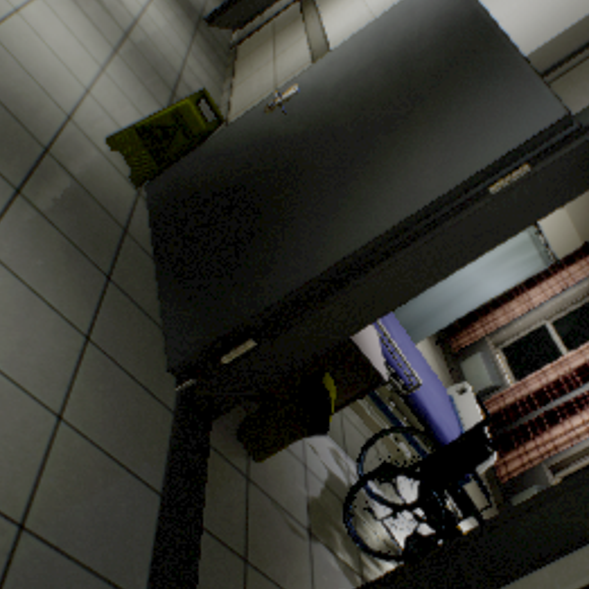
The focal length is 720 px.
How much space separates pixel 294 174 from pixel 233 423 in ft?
4.12

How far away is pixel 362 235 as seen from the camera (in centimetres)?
309

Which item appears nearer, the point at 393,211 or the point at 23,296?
the point at 23,296

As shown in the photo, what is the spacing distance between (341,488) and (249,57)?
5384mm

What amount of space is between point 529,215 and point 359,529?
2.24m

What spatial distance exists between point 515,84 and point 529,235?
2896mm

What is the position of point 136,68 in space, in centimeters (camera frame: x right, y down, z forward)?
(-106, -156, 562)

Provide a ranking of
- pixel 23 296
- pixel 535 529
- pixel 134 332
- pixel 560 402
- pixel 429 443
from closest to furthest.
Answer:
pixel 535 529, pixel 23 296, pixel 134 332, pixel 429 443, pixel 560 402

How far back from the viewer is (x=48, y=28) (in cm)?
462

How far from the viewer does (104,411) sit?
2.83 m

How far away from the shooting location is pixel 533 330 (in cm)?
1004

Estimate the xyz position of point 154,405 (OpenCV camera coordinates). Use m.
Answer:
(-0.57, 0.49, 3.15)

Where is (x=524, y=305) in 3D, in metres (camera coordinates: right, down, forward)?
(3.36, 0.19, 10.10)

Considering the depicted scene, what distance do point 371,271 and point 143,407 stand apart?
1.10 metres

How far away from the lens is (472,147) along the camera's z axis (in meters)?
3.00

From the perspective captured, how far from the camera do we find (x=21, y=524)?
2.17 meters

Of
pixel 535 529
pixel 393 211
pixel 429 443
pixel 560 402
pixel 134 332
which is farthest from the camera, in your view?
pixel 560 402

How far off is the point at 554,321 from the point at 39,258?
8391 millimetres

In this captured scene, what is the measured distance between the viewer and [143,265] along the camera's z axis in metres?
3.85

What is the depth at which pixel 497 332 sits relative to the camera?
10.3 meters

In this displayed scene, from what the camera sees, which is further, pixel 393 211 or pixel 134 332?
pixel 134 332

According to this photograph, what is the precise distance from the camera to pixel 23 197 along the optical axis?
129 inches
